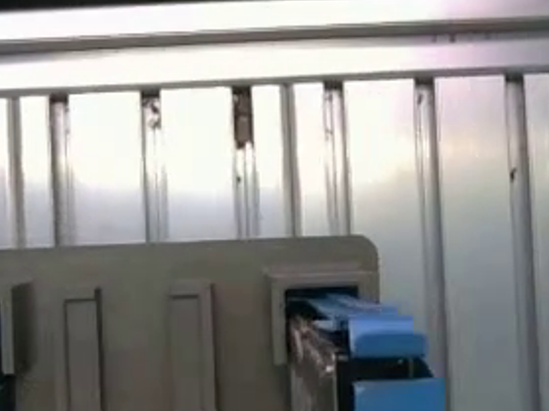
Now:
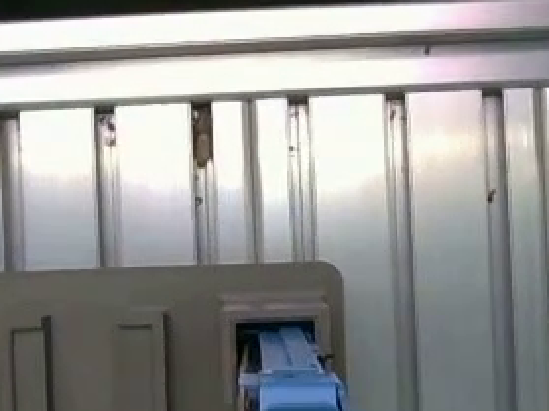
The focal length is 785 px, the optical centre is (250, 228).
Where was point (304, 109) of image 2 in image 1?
[338, 93]
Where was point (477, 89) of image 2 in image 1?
[500, 74]
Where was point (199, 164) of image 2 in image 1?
[240, 145]
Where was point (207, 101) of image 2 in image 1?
[247, 85]
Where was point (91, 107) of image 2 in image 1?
[137, 90]
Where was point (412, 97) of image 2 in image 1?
[440, 81]
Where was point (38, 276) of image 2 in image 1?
[89, 249]
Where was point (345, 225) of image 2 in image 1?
[377, 203]
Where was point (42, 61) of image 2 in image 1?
[89, 48]
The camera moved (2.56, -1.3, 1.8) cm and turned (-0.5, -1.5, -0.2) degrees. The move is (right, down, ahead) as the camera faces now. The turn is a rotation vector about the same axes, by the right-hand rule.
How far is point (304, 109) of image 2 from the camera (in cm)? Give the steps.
Same point in image 1: (338, 93)
Lens distortion: small
Without the rotation = (338, 93) rotated by (0.5, 1.5, 0.2) degrees = (360, 86)
Disparity in x = 360 - 304 = 56 px
Pixels from centre = 360 - 250 = 110 px
Depth = (focal length · move right - pixels from centre · move ahead) / disparity = (785 · 2.56 - 110 · 1.8) / 56 = (2009.6 - 198) / 56 = 1811.6 / 56 = 32.4 cm
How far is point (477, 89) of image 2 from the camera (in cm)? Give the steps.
Same point in image 1: (500, 74)
Lens distortion: small
Without the rotation = (500, 74) rotated by (0.5, 1.5, 0.2) degrees = (524, 66)
Disparity in x = 524 - 477 = 47 px
Pixels from centre = 524 - 250 = 274 px
Depth = (focal length · move right - pixels from centre · move ahead) / disparity = (785 · 2.56 - 274 · 1.8) / 47 = (2009.6 - 493.2) / 47 = 1516.4 / 47 = 32.3 cm
